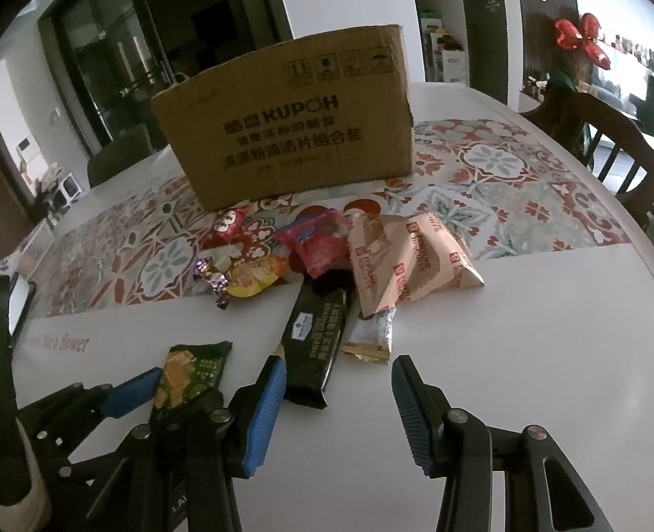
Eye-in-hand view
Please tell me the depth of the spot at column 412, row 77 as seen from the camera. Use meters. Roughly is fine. 1.14 m
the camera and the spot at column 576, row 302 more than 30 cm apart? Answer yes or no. no
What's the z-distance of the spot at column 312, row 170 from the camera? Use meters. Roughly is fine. 0.26 m
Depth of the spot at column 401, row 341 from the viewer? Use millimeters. 152 mm
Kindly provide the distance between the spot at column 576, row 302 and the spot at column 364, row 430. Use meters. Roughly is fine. 0.16 m
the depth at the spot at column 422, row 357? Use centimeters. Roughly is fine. 14 cm
